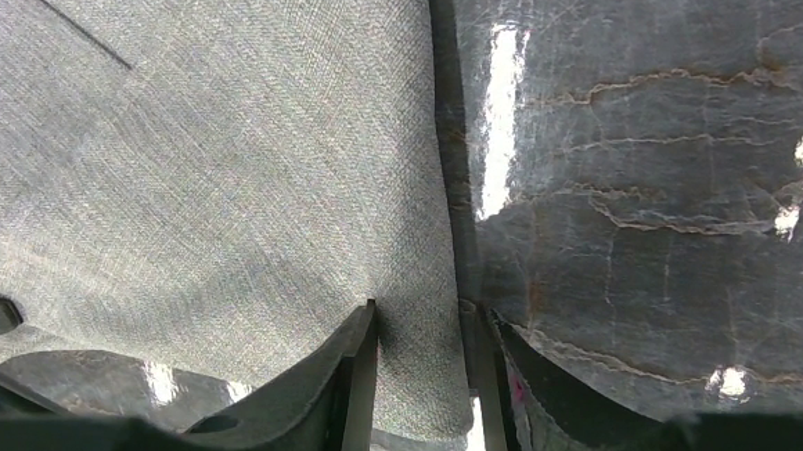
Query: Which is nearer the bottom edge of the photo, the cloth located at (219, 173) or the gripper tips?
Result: the gripper tips
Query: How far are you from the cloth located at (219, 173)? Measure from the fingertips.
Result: 8.3 cm
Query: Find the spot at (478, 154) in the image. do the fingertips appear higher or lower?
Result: lower
